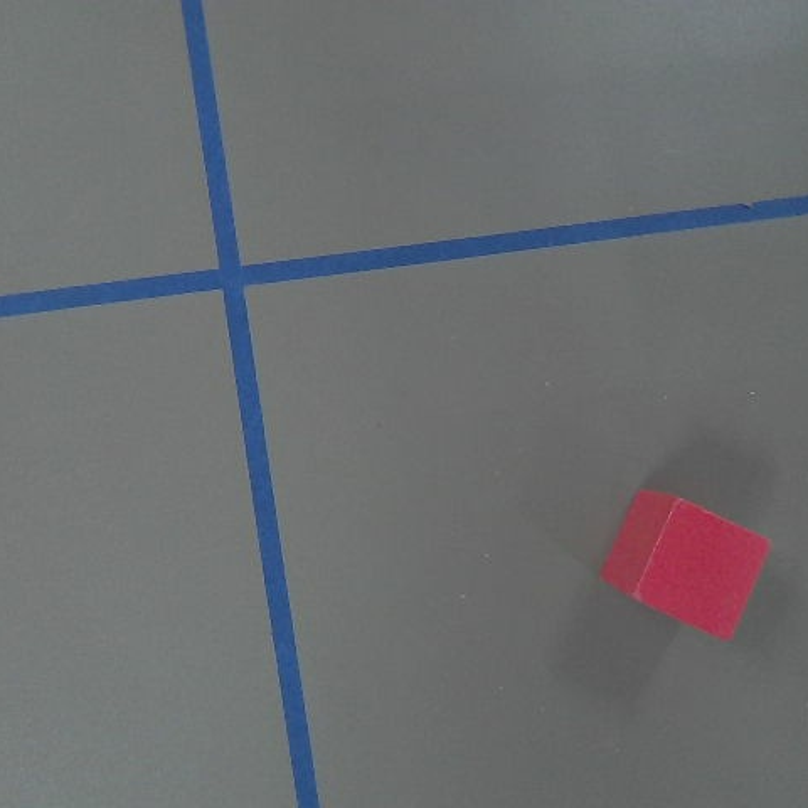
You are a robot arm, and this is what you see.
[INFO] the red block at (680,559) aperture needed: 0.066 metres
